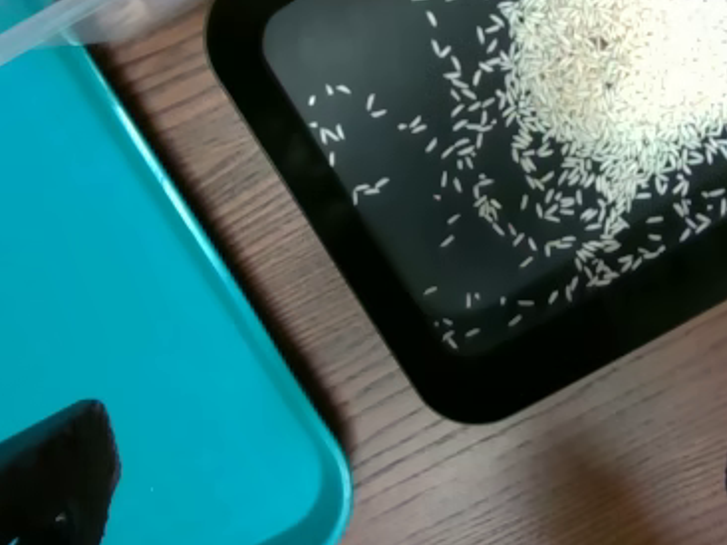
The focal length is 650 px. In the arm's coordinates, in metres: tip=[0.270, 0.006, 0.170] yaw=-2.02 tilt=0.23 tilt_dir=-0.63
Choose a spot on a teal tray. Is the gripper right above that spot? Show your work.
Teal tray: pixel (24, 291)
Spot straight below the gripper: (403, 199)
Gap right in the image: about -0.159 m
Gap up in the image: about -0.040 m
Image right, in the arm's axes = (cos(yaw), sin(yaw)) = (cos(-2.02), sin(-2.02)) = (-0.434, -0.901)
Image up, in the arm's axes = (-sin(yaw), cos(yaw)) = (0.901, -0.434)
Move = gap right * image right + gap up * image up = -0.159 * (-0.434, -0.901) + (-0.040) * (0.901, -0.434) = (0.033, 0.161) m
Goal = tip + move = (0.270, 0.006) + (0.033, 0.161) = (0.303, 0.167) m
Distance to move = sqrt(0.033^2 + 0.161^2) = 0.164 m
Lined up (within 0.02 m)? 0.164 >= 0.02, so no
